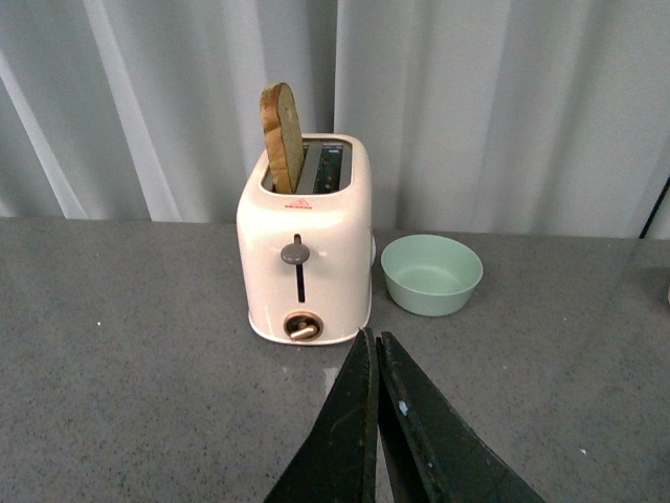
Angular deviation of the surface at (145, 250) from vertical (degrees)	90
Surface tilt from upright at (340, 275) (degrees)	1
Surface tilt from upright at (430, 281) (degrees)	83
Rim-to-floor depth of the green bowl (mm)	45
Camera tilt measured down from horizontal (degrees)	32
